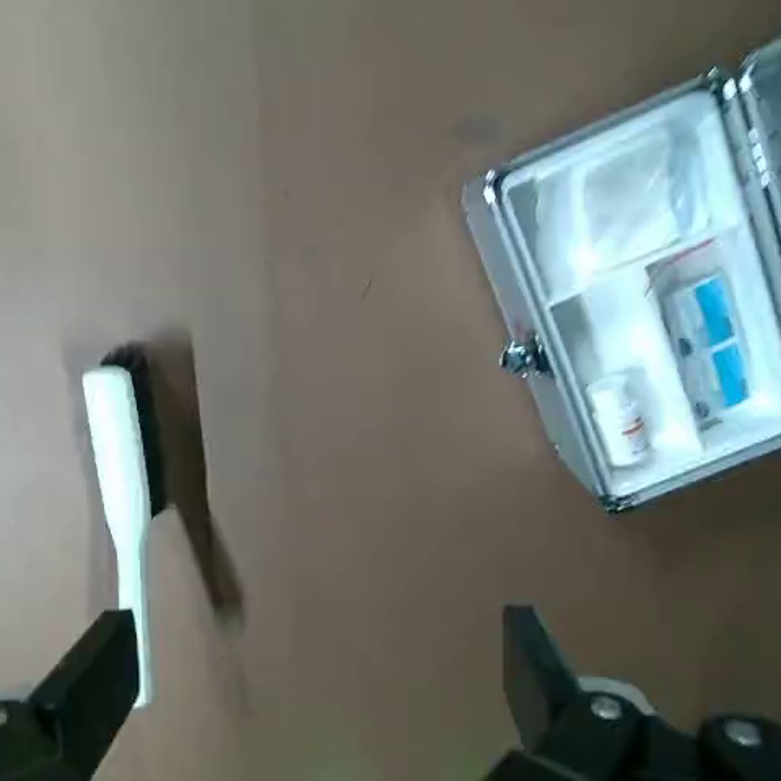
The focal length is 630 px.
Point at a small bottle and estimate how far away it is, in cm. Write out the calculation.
Position in the image: (615, 407)
Edges: (605, 376), (634, 463)
Apparent size = √((634 - 605)² + (463 - 376)²) = 92 px
True size ≈ 6.3 cm
Distance = focal length × true size / apparent size = 630 × 6.3 / 92 = 43.1 cm
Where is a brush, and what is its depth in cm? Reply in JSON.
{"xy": [117, 389], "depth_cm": 48.5}
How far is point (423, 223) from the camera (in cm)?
50.8
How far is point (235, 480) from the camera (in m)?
0.558
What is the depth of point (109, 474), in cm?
50.1
